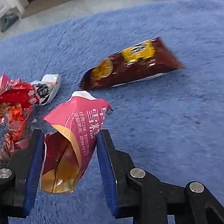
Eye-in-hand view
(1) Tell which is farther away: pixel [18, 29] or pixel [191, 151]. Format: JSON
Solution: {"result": "pixel [18, 29]"}
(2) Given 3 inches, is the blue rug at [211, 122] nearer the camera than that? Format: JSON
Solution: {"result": false}
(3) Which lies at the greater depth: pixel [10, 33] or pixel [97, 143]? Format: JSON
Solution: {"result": "pixel [10, 33]"}
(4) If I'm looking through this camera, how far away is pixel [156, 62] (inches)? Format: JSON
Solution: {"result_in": 7.5}
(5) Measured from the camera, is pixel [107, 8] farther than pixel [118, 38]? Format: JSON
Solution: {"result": true}
